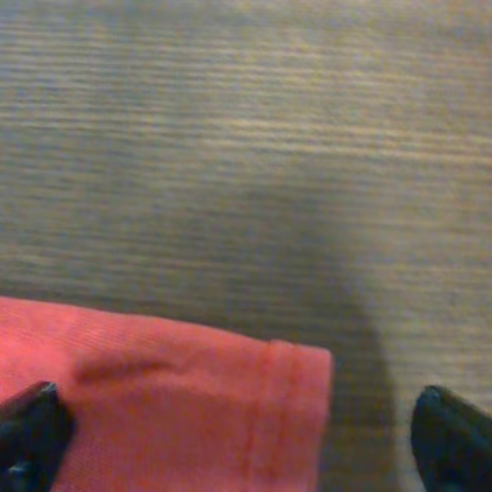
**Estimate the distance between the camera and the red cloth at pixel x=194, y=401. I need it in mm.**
97 millimetres

